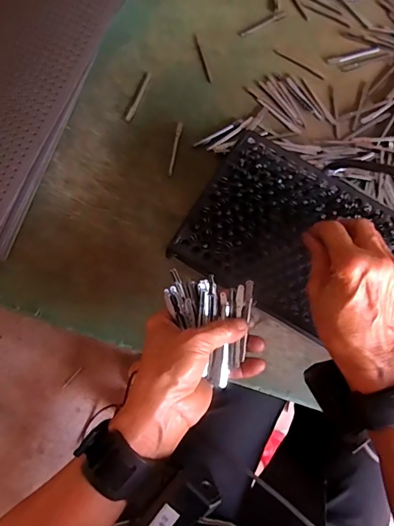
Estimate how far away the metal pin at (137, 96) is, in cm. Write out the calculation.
Edges: (149, 72), (125, 121)
True size ≈ 6.6 cm
Size in pixels = √((149 - 125)² + (121 - 72)²) = 55 px
Focal length ≈ 410 px
Distance = focal length × true size / size in pixels = 410 × 6.6 / 55 = 49.2 cm
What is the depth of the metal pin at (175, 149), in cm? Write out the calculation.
Edges: (180, 122), (168, 175)
True size ≈ 6.4 cm
Size in pixels = √((180 - 168)² + (175 - 122)²) = 54 px
Distance = focal length × true size / size in pixels = 410 × 6.4 / 54 = 48.6 cm
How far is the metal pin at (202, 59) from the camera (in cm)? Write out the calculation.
Edges: (193, 34), (210, 83)
True size ≈ 6.3 cm
Size in pixels = √((210 - 193)² + (83 - 34)²) = 52 px
Distance = focal length × true size / size in pixels = 410 × 6.3 / 52 = 49.7 cm
